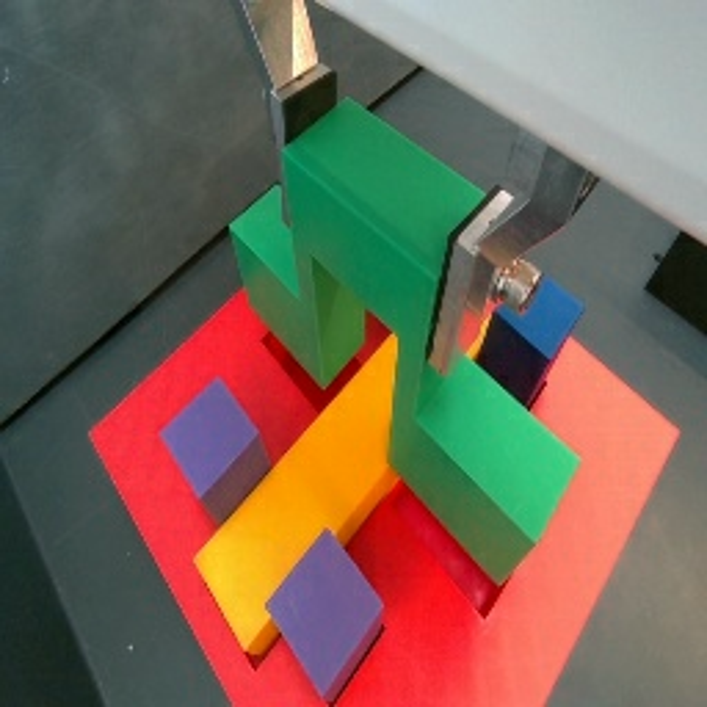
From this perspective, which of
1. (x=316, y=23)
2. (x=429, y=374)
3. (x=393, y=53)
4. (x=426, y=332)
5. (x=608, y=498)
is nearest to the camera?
(x=426, y=332)

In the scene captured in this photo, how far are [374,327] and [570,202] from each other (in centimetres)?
17.9

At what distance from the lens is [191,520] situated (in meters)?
0.22

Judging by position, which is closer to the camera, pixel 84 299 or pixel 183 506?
pixel 183 506

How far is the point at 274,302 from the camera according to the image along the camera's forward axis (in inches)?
8.49

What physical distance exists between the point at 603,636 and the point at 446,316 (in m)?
0.20

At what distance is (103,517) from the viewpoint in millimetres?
276

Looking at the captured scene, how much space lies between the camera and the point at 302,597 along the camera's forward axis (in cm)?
14.5

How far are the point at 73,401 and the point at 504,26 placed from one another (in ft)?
1.11

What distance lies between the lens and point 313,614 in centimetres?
14.3

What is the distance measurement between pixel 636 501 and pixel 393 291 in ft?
0.56

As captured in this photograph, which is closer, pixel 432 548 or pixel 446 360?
pixel 446 360

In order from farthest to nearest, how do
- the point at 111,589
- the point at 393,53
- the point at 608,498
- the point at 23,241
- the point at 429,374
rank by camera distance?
the point at 393,53
the point at 23,241
the point at 111,589
the point at 608,498
the point at 429,374

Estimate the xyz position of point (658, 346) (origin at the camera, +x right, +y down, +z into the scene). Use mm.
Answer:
(229, -5, 313)

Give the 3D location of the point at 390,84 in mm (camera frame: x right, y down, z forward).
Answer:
(46, -208, 438)

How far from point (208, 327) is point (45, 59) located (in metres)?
0.19

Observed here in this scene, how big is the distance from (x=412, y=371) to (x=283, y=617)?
0.07 metres

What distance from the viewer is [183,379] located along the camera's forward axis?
0.826 ft

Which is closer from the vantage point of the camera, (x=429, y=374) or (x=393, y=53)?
(x=429, y=374)

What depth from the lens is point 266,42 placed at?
0.438ft

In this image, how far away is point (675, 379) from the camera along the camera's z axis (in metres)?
0.30

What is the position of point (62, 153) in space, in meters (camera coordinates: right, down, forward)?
(-0.201, -0.108, 0.304)

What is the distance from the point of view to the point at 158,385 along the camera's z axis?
0.25 meters
